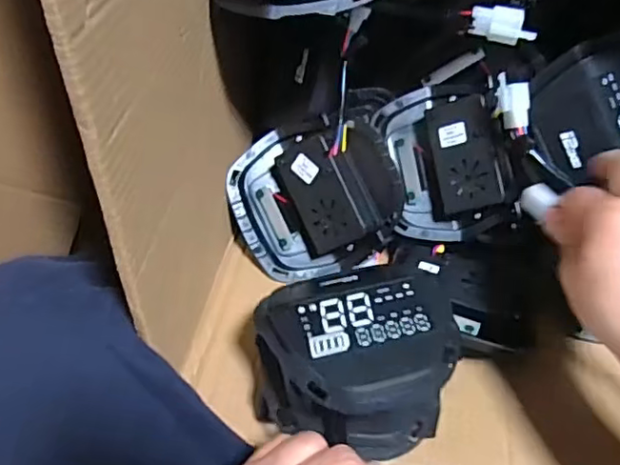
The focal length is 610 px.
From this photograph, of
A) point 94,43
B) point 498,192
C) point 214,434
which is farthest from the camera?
point 498,192

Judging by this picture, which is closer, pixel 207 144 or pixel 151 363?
pixel 151 363

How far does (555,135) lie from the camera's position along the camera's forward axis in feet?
1.451

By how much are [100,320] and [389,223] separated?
0.768 feet

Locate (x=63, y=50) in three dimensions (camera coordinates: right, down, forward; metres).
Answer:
(-0.097, -0.071, 0.238)

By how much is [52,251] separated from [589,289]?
14.15 inches

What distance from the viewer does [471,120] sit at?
47.0 centimetres

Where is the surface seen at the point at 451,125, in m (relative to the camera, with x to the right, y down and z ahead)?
(0.112, -0.084, 0.476)

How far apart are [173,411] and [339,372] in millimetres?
99

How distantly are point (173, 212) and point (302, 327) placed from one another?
0.110 meters

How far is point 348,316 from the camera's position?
1.245 feet

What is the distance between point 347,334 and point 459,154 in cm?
18.7

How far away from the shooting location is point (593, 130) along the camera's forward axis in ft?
1.416

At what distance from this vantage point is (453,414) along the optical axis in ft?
1.340

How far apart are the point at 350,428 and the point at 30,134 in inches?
11.02

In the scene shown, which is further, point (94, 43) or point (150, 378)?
point (150, 378)

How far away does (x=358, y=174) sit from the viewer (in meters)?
0.484

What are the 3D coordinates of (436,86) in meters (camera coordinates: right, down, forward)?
(0.105, -0.121, 0.503)

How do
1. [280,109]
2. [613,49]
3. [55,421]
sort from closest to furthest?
[55,421]
[613,49]
[280,109]

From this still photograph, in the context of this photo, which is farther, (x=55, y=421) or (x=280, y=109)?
(x=280, y=109)

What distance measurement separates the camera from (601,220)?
0.343m

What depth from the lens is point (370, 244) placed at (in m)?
0.493

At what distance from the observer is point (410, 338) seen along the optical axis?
0.370 metres
